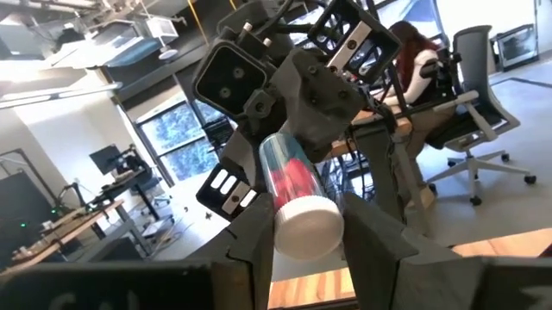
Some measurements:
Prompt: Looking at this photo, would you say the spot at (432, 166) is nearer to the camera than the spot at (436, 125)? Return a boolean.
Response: False

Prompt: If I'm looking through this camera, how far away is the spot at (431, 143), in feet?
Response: 6.9

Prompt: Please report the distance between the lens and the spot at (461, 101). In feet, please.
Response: 5.8

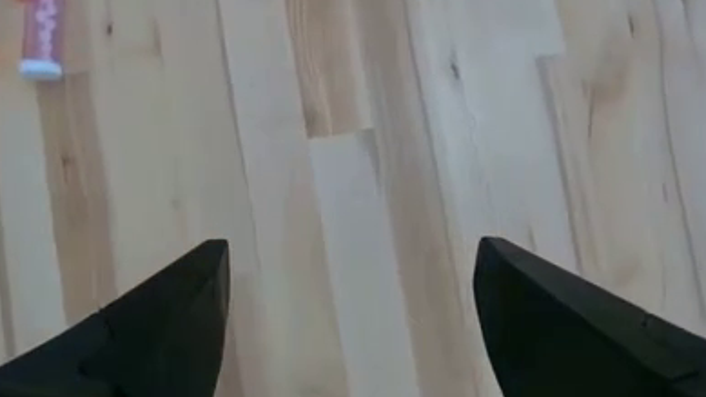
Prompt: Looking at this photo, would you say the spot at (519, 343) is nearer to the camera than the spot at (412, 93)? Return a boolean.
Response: True

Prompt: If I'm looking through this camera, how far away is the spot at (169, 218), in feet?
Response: 1.2

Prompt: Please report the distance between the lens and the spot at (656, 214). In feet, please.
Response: 1.3

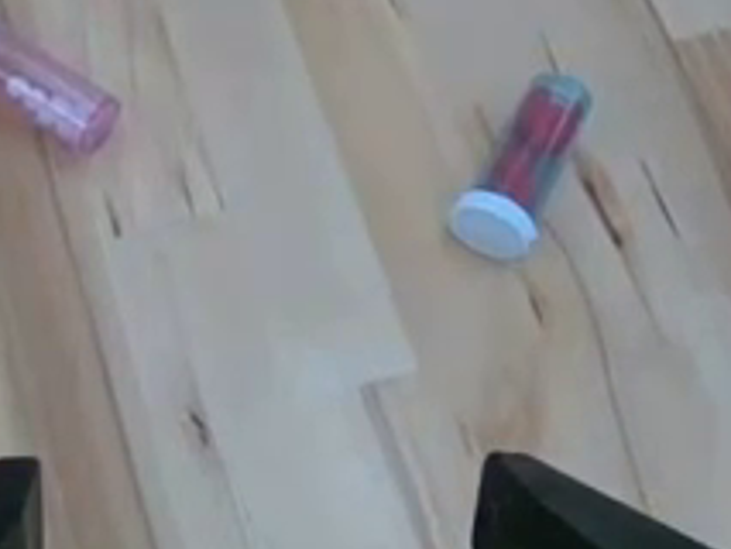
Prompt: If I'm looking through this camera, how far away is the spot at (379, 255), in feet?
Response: 1.2

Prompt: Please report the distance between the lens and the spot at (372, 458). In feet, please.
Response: 1.2

